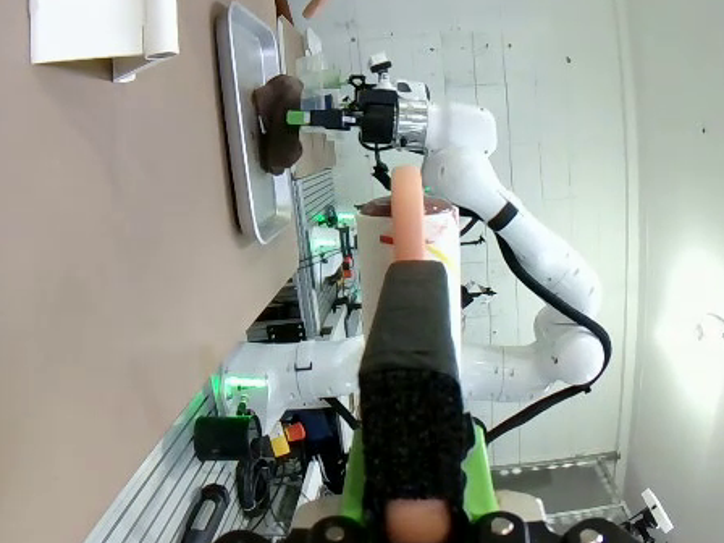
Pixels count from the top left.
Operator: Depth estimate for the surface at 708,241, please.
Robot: It's roughly 268.9 cm from the lens.
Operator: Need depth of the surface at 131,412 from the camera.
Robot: I'd say 47.3 cm.
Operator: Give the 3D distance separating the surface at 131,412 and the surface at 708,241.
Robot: approx 299.9 cm
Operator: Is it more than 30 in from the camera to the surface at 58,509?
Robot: no
